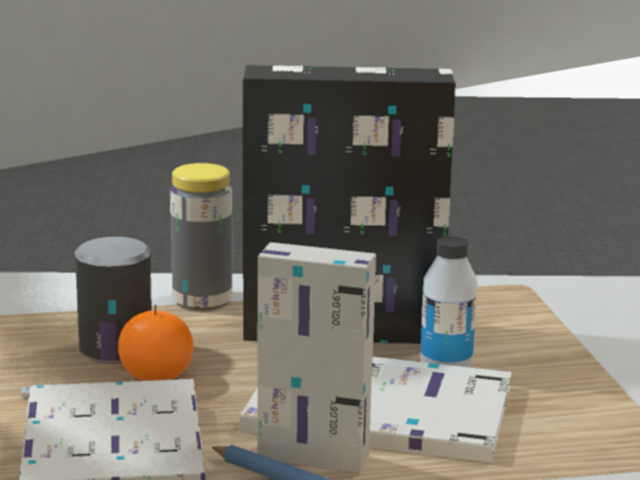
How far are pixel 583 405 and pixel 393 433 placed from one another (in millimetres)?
208

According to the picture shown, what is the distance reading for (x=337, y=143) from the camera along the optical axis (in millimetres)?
1438

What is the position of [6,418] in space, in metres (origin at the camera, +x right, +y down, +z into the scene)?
(-0.286, 0.163, 1.337)

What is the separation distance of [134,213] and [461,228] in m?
1.000

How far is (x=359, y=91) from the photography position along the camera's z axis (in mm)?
1420

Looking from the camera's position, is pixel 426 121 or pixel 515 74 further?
pixel 515 74

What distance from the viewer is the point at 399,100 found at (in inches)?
56.03

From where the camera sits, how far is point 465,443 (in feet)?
4.183

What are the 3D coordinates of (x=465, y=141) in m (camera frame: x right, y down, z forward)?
(0.528, -0.357, 5.319)

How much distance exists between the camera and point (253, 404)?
1.337 meters

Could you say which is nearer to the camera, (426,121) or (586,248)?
(426,121)

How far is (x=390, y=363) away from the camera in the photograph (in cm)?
142.6

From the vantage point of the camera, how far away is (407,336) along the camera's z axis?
150.8 centimetres

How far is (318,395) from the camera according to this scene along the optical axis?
1237 mm

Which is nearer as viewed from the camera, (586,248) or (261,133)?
(261,133)

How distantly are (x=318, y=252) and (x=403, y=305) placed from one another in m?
0.296

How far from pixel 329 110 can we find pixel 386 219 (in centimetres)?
12.6
